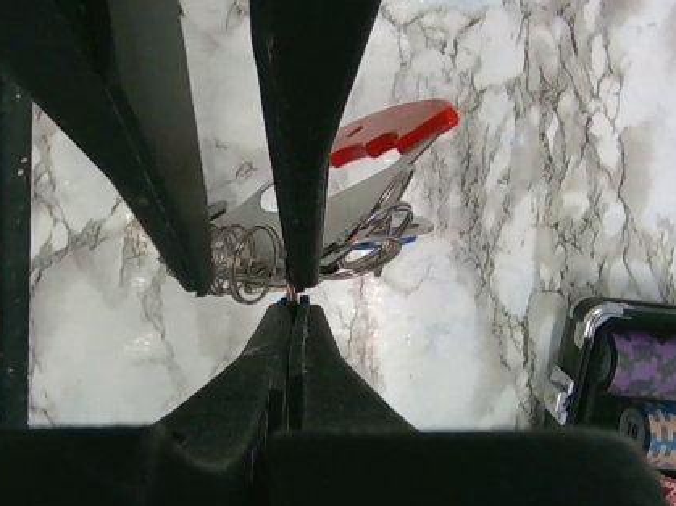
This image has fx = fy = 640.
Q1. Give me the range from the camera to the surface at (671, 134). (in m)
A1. Around 0.370 metres.

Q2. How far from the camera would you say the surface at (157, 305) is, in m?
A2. Roughly 0.381 metres.

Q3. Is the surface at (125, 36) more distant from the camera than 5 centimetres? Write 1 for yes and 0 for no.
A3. 1

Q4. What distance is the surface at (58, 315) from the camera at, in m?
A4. The surface at (58, 315) sits about 0.379 metres away.

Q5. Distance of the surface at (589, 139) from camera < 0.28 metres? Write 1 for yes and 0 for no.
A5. 0

